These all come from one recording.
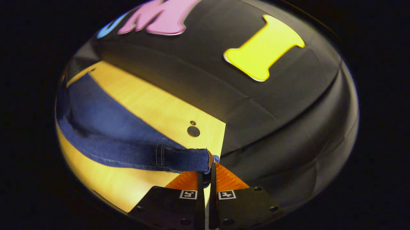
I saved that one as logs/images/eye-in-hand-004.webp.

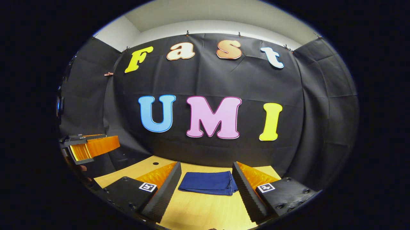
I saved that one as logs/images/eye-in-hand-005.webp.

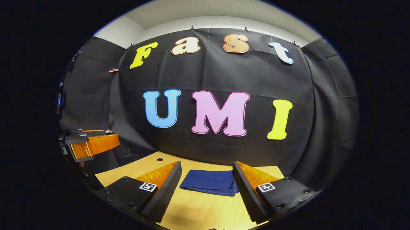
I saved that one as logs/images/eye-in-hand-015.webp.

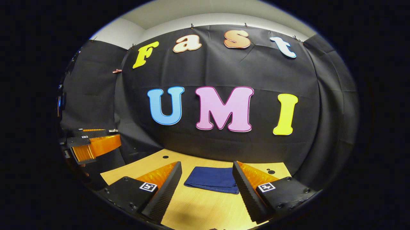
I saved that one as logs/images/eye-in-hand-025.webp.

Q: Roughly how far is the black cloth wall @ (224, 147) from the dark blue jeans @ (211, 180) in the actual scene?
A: 10.9 in
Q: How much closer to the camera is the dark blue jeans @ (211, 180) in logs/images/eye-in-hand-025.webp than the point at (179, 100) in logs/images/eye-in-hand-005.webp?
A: 8.5 in
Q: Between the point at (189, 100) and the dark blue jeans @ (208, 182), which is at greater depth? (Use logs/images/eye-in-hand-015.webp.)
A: the point at (189, 100)
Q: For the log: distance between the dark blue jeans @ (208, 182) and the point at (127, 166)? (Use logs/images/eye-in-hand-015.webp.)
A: 24.4 in
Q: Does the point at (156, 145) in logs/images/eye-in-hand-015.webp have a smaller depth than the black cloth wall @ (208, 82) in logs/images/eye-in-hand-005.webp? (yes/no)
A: no
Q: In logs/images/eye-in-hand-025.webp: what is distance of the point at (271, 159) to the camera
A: 22.9 in
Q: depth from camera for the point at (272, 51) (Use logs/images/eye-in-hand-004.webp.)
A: 9.3 in
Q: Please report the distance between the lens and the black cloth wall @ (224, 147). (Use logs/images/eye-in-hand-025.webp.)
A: 26.7 in
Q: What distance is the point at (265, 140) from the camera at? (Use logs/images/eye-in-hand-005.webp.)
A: 24.2 in
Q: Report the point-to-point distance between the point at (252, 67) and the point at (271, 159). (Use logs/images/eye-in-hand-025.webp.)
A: 29.6 in
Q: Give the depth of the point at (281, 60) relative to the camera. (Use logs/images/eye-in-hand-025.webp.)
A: 18.4 in
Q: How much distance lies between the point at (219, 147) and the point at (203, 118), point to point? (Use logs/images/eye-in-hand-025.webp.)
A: 10.2 in
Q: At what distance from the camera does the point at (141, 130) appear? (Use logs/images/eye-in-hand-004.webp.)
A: 12.1 in
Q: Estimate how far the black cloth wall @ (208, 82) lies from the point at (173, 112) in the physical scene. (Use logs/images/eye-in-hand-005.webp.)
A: 13.3 in
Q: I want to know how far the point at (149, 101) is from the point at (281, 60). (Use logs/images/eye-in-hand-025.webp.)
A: 44.6 in
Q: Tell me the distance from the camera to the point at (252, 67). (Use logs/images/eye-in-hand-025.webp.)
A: 21.5 in
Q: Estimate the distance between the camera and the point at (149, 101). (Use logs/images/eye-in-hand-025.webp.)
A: 30.8 in
